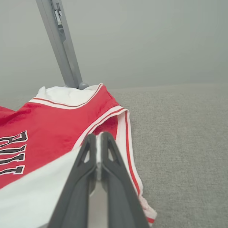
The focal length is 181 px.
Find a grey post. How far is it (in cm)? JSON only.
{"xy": [56, 31], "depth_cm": 58.5}
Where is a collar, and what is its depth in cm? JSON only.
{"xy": [75, 106], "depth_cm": 31.6}
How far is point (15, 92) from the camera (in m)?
0.777
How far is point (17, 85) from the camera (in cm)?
75.1
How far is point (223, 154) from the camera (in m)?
0.201
